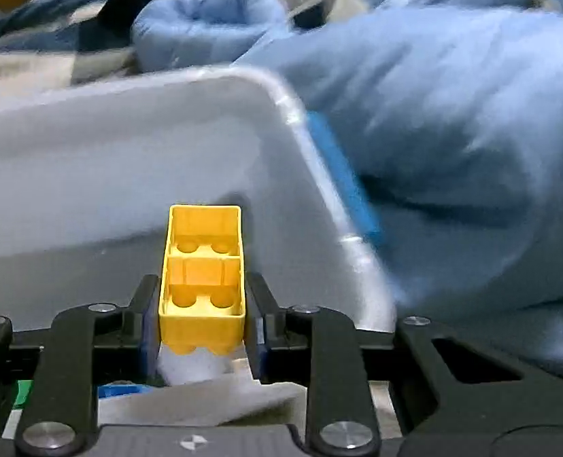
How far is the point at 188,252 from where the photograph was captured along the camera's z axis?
0.147m

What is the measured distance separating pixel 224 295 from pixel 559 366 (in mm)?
274

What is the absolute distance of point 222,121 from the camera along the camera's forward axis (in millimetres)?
305

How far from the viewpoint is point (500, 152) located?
0.819ft

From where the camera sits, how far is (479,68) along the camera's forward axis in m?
0.266

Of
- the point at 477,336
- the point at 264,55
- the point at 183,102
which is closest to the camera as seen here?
the point at 183,102

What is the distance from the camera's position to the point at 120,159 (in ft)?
0.991

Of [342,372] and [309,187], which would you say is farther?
[309,187]

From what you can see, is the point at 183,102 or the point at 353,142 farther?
the point at 353,142

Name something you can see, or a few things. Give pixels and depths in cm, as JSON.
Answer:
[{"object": "yellow brick", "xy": [205, 279], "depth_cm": 13.3}, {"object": "blue duvet", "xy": [514, 174], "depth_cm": 24.7}]

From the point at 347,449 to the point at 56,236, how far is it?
326 millimetres

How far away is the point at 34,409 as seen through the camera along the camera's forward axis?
0.061 metres

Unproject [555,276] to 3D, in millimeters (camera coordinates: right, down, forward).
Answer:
(170, 34, 280)

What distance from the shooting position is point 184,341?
0.126 metres

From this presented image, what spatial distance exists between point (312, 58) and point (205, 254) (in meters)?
0.216

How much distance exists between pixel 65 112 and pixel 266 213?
0.460 feet

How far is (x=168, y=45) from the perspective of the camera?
19.58 inches

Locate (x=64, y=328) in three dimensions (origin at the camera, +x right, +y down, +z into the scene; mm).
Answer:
(-39, 19, 87)
